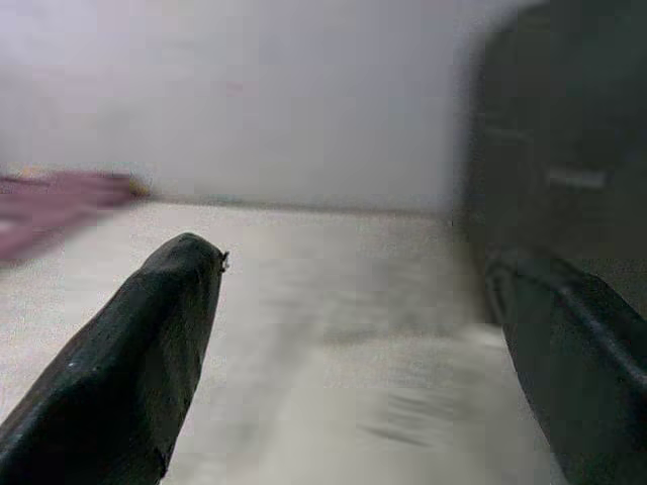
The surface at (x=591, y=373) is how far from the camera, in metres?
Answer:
About 0.068 m.
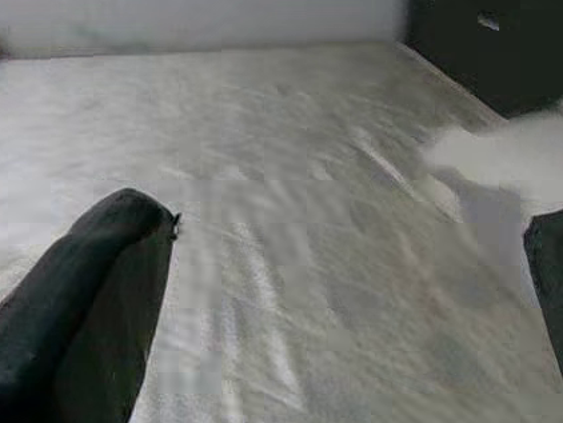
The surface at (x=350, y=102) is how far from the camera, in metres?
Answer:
About 1.166 m.
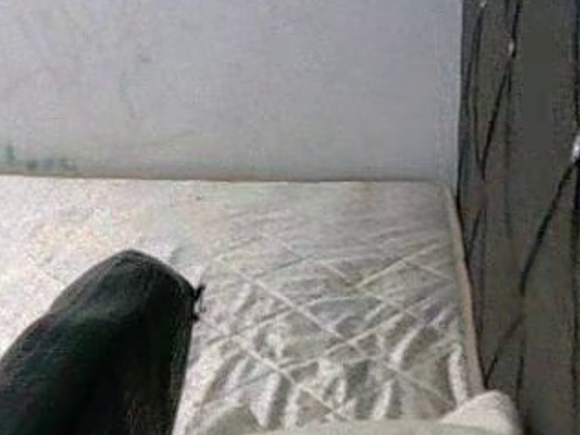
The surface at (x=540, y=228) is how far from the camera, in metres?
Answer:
About 0.487 m.
